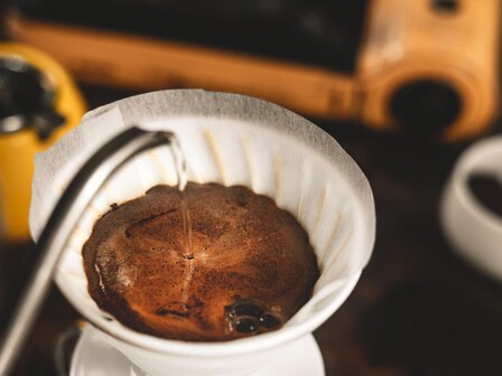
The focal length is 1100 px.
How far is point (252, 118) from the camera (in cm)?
40.5
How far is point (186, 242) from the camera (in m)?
0.418
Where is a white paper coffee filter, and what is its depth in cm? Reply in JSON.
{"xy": [225, 161], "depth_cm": 41.6}
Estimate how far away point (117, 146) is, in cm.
35.7
